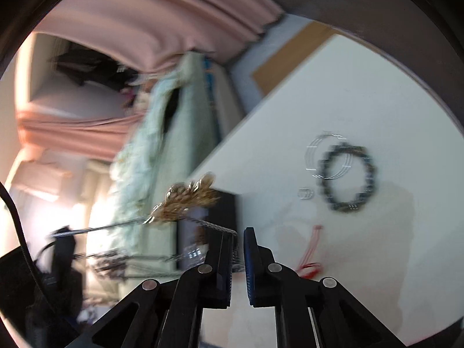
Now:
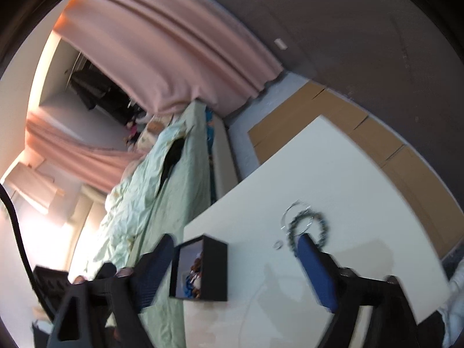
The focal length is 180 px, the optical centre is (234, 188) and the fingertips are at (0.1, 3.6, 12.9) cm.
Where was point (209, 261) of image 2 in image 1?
[215, 217]
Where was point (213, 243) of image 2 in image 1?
[218, 195]
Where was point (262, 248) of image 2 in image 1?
[281, 198]
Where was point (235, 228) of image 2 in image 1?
[245, 174]
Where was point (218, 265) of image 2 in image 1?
[227, 224]
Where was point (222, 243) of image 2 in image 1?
[229, 194]
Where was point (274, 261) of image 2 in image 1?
[301, 216]
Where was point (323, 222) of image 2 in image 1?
[368, 161]
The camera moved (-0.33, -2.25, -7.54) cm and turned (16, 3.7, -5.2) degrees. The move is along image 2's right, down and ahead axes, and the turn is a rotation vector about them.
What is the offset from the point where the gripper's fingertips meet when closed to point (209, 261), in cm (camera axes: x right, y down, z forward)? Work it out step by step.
In image 1: (215, 217)
Lens distortion: too large to triangulate
Estimated depth ≈ 28.2 cm
Right of the camera ≈ -4.2 cm
Down from the camera ≈ 12.3 cm
Offset = (right, down, depth) − fingertips = (-4.2, 12.3, 28.2) − (0.1, 3.6, 12.9) = (-4.3, 8.7, 15.3) cm
Between the fingers? no
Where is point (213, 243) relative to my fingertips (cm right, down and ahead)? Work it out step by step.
In image 1: (218, 195)
Lens distortion: too large to triangulate
Estimated depth ≈ 30.8 cm
Right of the camera ≈ -3.8 cm
Down from the camera ≈ 9.8 cm
Offset = (right, down, depth) − fingertips = (-3.8, 9.8, 30.8) − (0.1, 3.6, 12.9) = (-3.9, 6.2, 17.9) cm
Between the fingers? no
